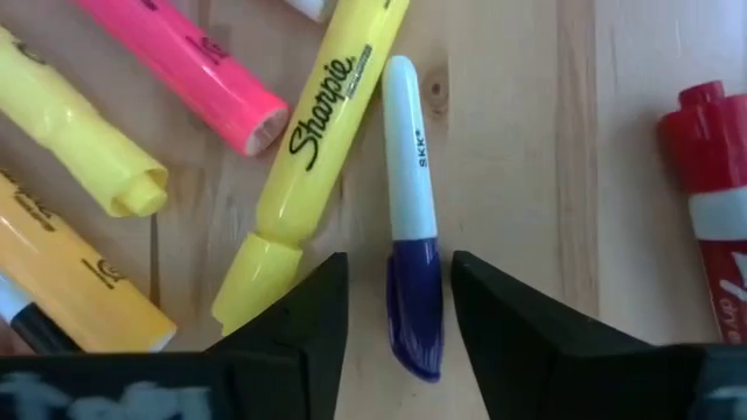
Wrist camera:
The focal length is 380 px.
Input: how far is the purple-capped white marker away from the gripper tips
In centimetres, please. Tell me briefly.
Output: The purple-capped white marker is located 1.4 cm from the end effector's fingertips.
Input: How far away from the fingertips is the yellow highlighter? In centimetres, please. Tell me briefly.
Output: The straight-line distance between the gripper tips and the yellow highlighter is 4.6 cm.
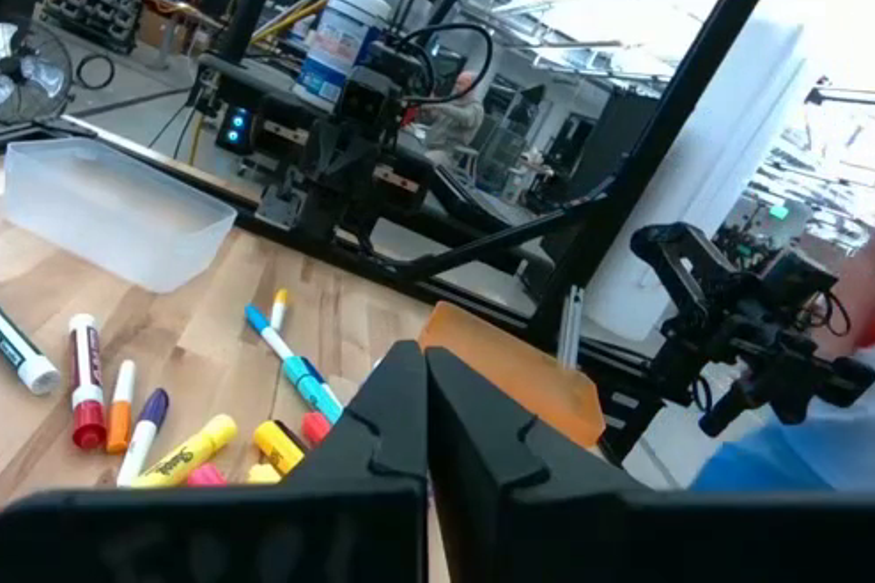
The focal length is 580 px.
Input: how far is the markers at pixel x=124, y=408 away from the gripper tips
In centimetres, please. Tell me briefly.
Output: The markers at pixel x=124, y=408 is located 31.8 cm from the end effector's fingertips.
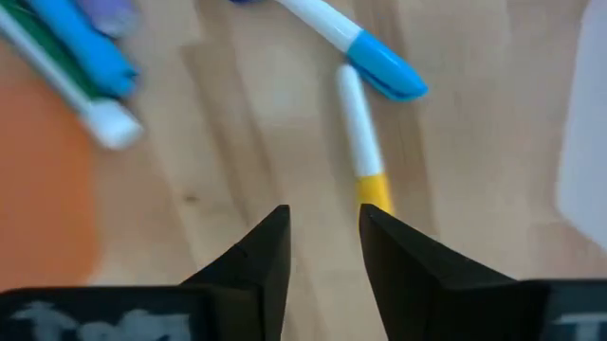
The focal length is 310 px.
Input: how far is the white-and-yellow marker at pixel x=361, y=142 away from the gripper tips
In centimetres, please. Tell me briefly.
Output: The white-and-yellow marker at pixel x=361, y=142 is located 5.1 cm from the end effector's fingertips.
